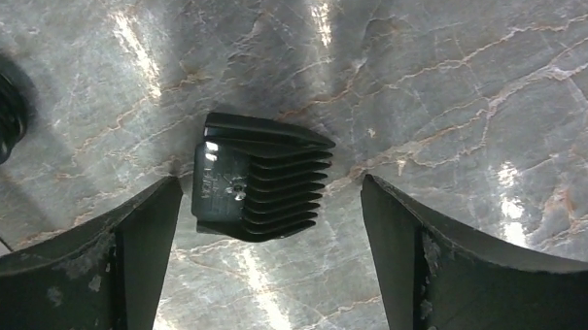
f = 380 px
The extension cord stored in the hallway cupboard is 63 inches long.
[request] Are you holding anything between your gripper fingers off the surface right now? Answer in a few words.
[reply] No, nothing is lifted
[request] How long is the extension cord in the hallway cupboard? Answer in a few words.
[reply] 63 inches
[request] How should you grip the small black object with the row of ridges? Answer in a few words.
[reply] Gently, by its opposite sides
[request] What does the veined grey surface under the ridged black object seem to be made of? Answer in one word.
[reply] Stone
